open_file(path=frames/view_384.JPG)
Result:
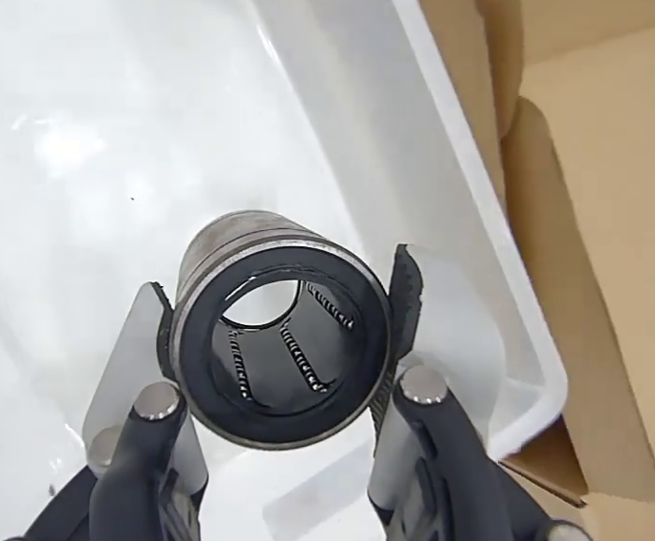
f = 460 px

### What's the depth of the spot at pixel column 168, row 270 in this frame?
214 millimetres

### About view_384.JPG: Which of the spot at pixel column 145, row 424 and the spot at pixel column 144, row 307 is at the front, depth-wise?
the spot at pixel column 145, row 424

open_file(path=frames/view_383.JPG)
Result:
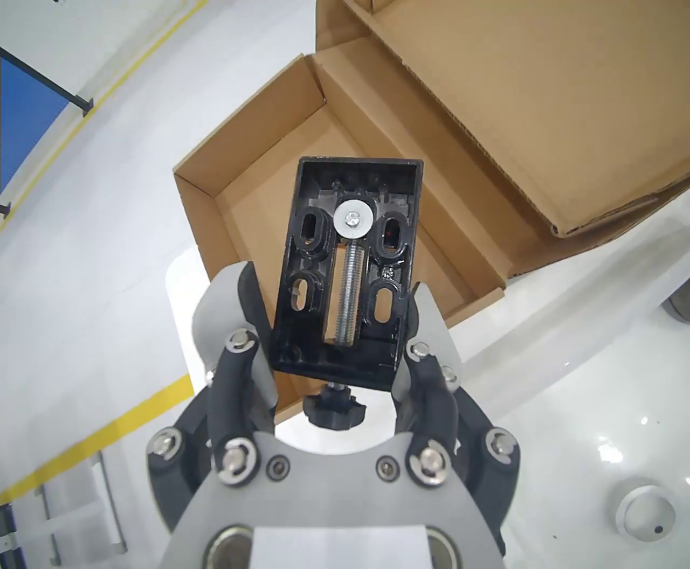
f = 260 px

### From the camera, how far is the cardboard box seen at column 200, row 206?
319 millimetres

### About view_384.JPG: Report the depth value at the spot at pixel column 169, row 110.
215 millimetres

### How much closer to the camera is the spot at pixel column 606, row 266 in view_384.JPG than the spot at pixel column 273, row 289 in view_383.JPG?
71 millimetres

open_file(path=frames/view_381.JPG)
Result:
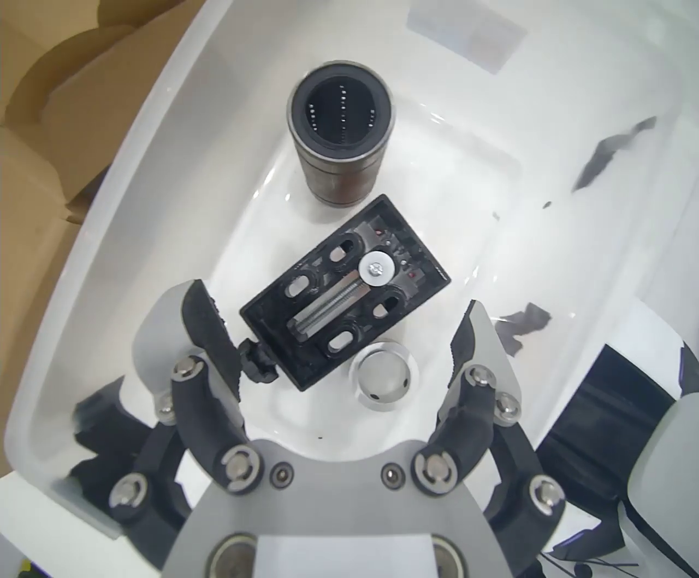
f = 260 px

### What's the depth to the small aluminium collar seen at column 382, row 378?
195 millimetres

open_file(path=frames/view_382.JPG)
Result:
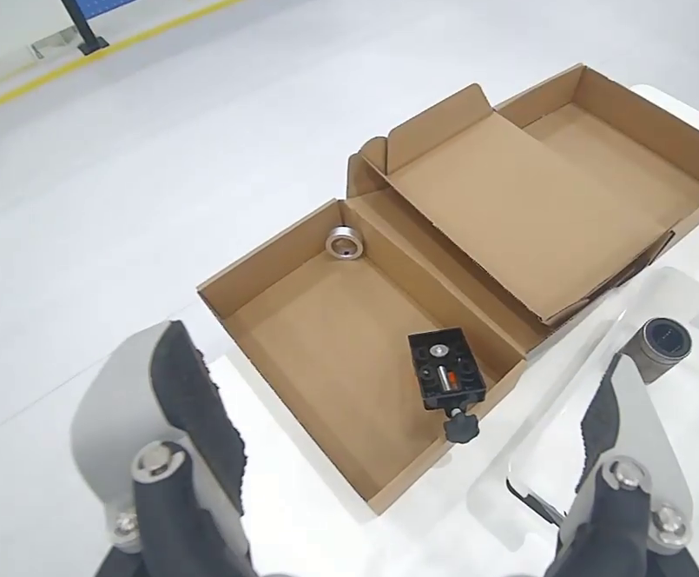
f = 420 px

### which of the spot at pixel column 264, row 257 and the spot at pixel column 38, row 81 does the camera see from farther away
the spot at pixel column 38, row 81

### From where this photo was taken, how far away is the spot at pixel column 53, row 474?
1092 millimetres

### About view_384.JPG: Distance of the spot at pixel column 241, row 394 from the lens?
96 millimetres

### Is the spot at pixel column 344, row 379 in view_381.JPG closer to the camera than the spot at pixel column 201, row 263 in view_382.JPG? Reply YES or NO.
YES

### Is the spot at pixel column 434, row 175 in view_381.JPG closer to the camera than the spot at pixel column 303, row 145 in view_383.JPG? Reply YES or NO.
YES

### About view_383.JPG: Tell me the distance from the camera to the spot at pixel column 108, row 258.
1438 millimetres

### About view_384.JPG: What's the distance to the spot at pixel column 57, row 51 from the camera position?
200 millimetres

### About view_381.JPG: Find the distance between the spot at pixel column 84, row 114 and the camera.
105 millimetres

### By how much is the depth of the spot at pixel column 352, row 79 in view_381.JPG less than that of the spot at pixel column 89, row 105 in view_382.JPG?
1840 millimetres

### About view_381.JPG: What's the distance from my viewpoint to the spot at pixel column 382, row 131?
119 millimetres

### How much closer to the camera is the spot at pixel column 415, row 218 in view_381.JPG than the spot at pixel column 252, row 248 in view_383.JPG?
132 millimetres

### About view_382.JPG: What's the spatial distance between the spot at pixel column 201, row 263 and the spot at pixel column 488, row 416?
1199 millimetres

